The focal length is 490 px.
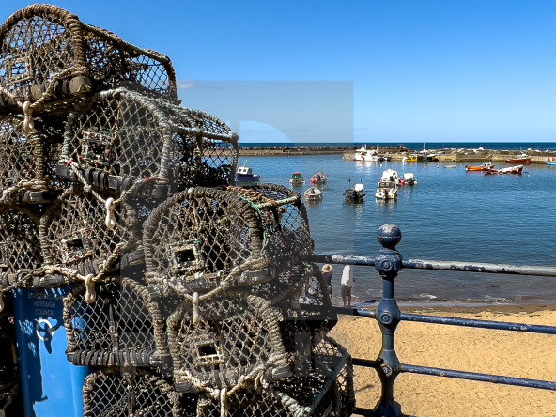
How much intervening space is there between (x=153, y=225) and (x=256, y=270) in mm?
585

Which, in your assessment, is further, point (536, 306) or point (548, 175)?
point (548, 175)

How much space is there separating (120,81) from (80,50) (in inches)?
18.3

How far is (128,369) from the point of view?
2642mm

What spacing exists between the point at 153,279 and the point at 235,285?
0.44 m

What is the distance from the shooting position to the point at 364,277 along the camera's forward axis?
1569 centimetres

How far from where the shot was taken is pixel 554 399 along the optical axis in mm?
5932

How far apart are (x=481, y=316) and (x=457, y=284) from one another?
146 inches

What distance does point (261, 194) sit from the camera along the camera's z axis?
8.85 ft

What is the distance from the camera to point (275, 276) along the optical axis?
2.59 meters

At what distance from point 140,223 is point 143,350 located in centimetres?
66

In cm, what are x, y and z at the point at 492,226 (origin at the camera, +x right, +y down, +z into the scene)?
(1061, 84, 2564)

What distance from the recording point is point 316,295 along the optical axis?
3.02 m

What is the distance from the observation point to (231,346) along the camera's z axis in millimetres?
2414

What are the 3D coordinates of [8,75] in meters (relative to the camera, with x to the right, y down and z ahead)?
(-1.65, -0.81, 2.83)

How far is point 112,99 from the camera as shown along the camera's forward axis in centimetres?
261

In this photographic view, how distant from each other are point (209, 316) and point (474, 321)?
1.32 meters

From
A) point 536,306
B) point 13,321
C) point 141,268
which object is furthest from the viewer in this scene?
point 536,306

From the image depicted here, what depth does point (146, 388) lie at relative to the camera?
8.90ft

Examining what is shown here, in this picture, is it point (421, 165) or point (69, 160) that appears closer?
point (69, 160)

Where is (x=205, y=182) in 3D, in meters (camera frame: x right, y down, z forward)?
(-0.47, -0.17, 3.04)

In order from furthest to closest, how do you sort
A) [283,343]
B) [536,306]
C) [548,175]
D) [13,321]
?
[548,175] → [536,306] → [13,321] → [283,343]

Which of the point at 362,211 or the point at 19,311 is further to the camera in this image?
the point at 362,211
